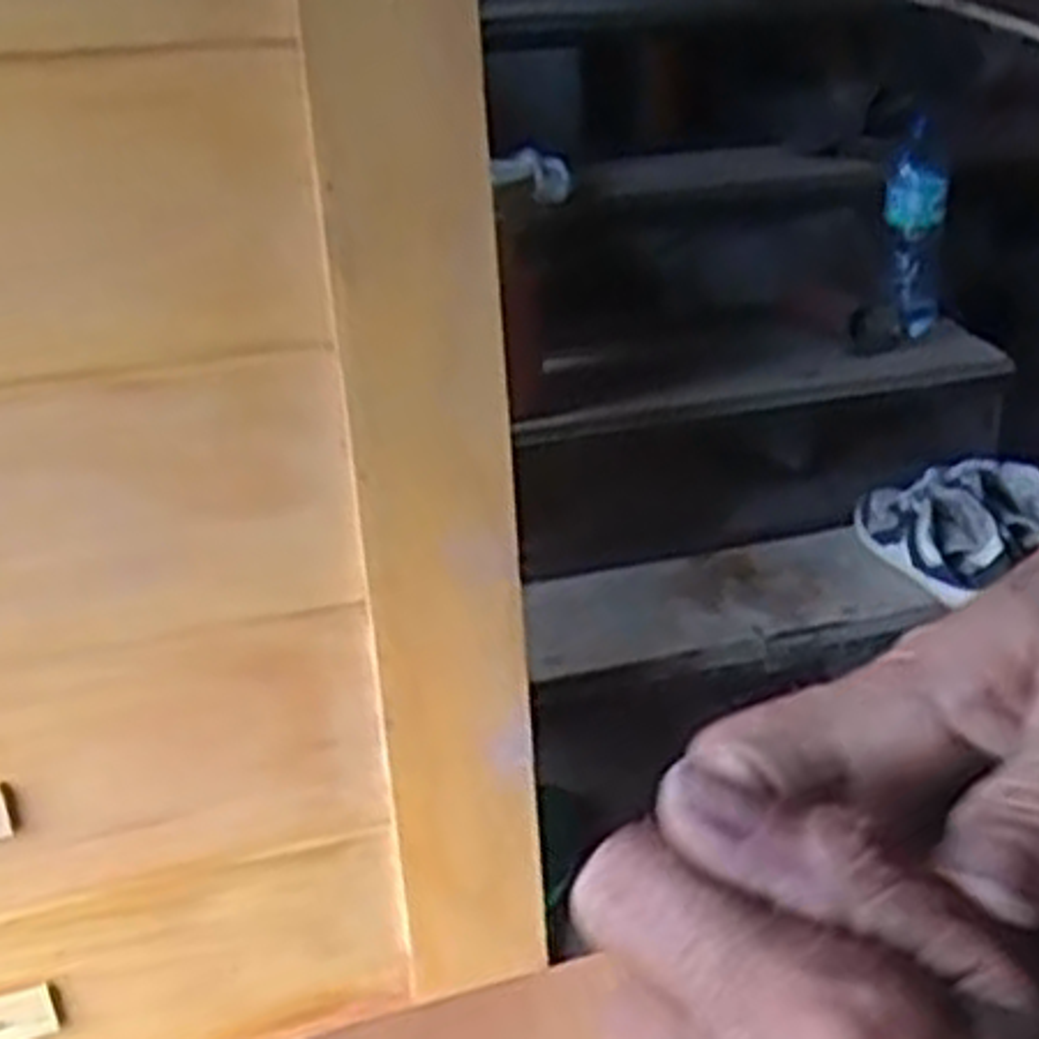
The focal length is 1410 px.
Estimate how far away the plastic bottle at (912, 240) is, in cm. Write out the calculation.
Endpoints: (923, 114), (903, 337)
Actual size ≈ 28.9 cm
Size in pixels = √((923 - 903)² + (337 - 114)²) = 224 px
Depth = focal length × actual size / size in pixels = 1410 × 28.9 / 224 = 181.9 cm
